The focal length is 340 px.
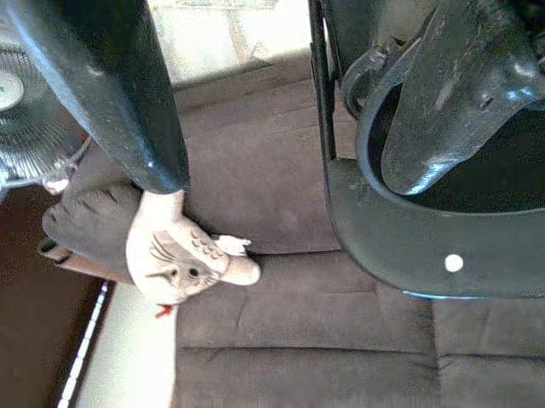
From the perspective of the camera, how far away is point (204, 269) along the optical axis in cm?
67.8

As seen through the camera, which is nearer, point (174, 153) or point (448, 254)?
point (174, 153)

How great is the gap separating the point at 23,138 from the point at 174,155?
54.7cm

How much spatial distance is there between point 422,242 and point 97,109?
265 millimetres

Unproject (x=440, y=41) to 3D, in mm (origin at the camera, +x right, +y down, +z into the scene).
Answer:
(33, -32, 66)

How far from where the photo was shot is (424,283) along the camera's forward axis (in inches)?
10.75

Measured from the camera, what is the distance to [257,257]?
0.774 m

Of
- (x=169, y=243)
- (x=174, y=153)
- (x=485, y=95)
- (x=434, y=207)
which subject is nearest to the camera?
(x=485, y=95)

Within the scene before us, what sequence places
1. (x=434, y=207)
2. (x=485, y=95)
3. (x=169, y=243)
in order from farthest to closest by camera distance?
1. (x=169, y=243)
2. (x=434, y=207)
3. (x=485, y=95)

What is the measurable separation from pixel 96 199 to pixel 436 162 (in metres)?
0.586

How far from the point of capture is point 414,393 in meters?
0.602

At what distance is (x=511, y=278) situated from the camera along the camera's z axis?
251mm

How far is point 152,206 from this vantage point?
575mm

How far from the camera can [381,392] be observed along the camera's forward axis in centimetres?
61.9

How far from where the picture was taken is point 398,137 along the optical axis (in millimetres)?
90

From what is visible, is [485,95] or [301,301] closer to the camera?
[485,95]

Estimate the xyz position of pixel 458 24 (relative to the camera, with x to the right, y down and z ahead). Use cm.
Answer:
(3.4, -3.3, 6.2)

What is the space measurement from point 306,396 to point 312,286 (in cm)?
21.2

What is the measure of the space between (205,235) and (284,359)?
0.305 m

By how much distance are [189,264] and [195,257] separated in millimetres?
17

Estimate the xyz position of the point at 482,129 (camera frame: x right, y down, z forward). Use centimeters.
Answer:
(4.1, -1.5, 6.7)

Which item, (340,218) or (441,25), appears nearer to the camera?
(441,25)

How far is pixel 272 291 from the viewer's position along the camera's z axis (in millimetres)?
738
